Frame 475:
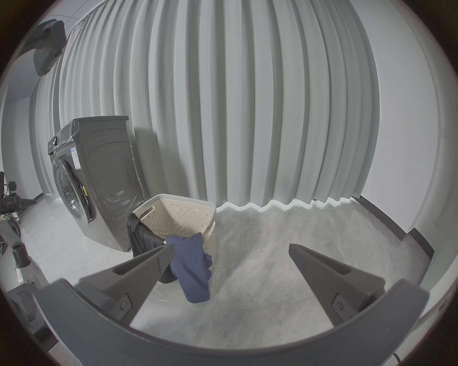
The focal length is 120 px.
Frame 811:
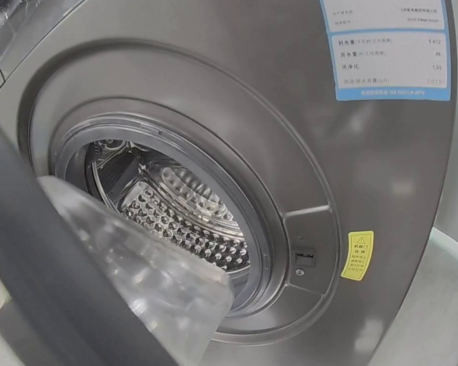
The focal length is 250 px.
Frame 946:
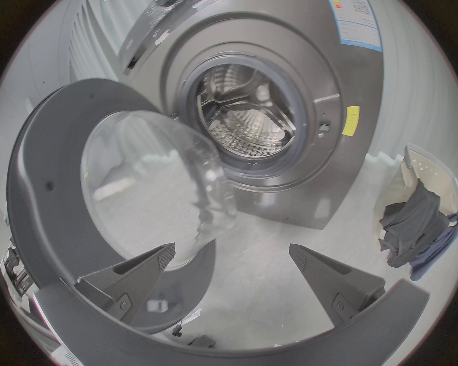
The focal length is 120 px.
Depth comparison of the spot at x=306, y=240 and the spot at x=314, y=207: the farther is the spot at x=306, y=240.
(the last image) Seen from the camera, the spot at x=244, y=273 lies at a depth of 452 millimetres.
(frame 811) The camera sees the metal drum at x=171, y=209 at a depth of 623 millimetres.
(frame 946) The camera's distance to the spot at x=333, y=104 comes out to 144 millimetres.
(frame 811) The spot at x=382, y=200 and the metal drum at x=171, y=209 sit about 516 millimetres from each other.
